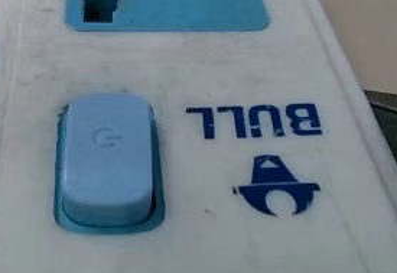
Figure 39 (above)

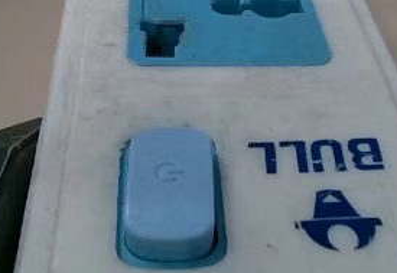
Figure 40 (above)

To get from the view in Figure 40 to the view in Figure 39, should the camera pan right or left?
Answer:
right
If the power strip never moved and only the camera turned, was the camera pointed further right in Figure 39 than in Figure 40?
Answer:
yes
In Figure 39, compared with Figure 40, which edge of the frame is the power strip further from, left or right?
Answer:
right
